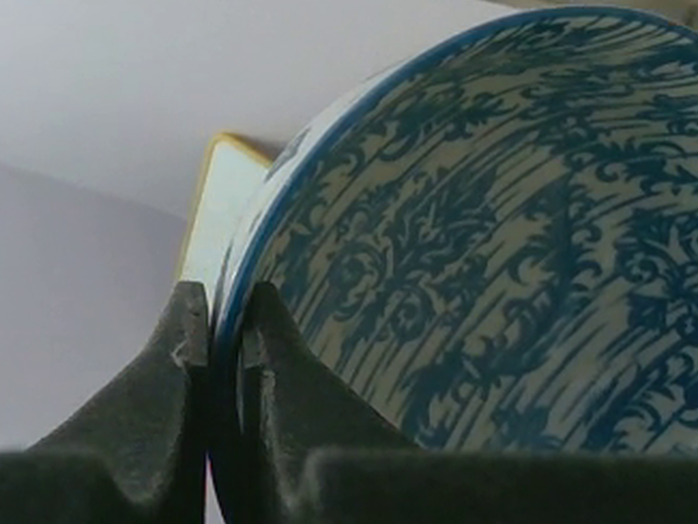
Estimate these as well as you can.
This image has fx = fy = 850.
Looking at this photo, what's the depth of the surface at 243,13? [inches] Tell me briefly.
The distance between the lens and the surface at 243,13 is 21.0 in.
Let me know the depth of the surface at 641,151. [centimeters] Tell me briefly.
The camera is separated from the surface at 641,151 by 16.9 cm.
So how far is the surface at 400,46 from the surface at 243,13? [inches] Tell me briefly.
Measured in 3D, the distance from the surface at 400,46 to the surface at 243,13 is 4.0 in.
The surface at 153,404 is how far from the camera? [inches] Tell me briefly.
Measured from the camera, the surface at 153,404 is 3.5 in away.
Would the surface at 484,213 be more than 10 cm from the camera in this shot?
Yes
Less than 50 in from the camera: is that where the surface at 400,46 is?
Yes
